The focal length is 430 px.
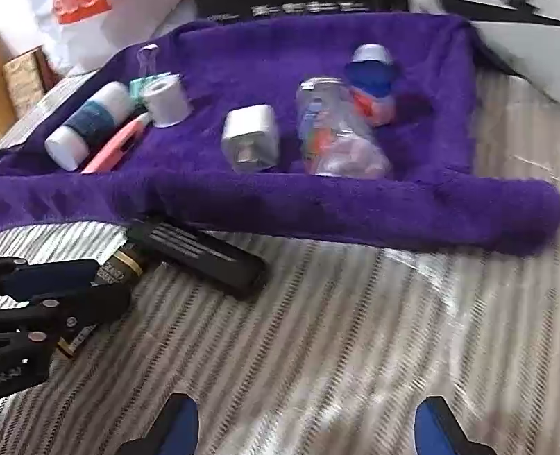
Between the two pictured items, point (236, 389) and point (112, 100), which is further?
point (112, 100)

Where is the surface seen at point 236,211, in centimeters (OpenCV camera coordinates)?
(-2.0, -0.8, 20.3)

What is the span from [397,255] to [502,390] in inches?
3.00

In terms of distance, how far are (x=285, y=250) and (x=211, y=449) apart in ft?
0.321

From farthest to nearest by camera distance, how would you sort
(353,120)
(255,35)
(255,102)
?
(255,35)
(255,102)
(353,120)

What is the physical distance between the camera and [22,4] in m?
0.672

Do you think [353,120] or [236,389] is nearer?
[236,389]

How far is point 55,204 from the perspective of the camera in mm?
262

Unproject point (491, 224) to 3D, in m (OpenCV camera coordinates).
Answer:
(0.081, -0.003, 0.150)

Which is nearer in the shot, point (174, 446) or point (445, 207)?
point (174, 446)

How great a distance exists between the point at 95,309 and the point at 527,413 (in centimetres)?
18.8

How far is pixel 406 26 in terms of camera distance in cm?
29.0

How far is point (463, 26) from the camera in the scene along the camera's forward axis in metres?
0.257

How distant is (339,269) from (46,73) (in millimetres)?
859

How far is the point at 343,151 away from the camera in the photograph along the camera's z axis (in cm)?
19.4

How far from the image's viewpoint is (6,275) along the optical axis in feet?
0.594

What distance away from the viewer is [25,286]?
0.616ft

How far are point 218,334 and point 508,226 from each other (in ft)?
0.424

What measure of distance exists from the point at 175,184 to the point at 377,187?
0.321 feet

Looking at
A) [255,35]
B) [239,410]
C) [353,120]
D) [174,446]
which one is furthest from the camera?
[255,35]

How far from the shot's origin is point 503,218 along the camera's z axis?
14.8 centimetres

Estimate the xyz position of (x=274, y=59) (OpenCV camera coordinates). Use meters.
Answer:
(-0.006, -0.143, 0.345)

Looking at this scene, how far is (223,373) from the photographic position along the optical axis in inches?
6.55
